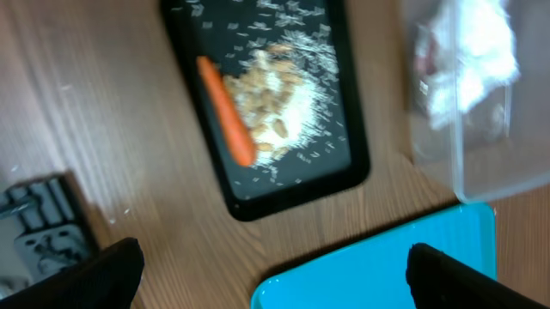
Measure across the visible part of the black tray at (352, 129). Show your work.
Physical size ≈ 19.7 cm
Edge pixels: (197, 113), (353, 61)
Size in the image = √((353 - 197)² + (113 - 61)²) = 164 px
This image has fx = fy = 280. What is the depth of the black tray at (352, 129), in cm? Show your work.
Depth = focal length · physical size / size in the image = 280 · 19.7 / 164 = 33.6 cm
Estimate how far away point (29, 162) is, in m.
0.316
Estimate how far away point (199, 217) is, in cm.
37.3
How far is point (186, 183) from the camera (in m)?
0.356
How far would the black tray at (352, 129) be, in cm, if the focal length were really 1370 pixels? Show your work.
Depth = focal length · physical size / size in the image = 1370 · 19.7 / 164 = 164.6 cm
